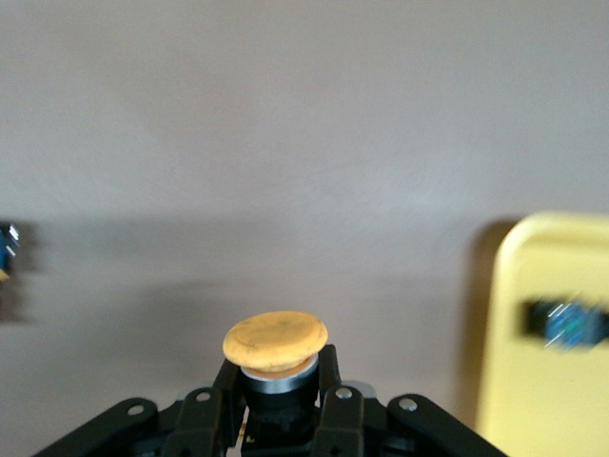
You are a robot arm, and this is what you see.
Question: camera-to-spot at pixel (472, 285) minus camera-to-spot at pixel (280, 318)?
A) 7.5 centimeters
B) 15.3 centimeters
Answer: B

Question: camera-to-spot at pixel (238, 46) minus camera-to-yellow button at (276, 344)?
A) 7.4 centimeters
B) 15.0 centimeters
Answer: B

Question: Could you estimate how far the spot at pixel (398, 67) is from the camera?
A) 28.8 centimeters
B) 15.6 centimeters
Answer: A

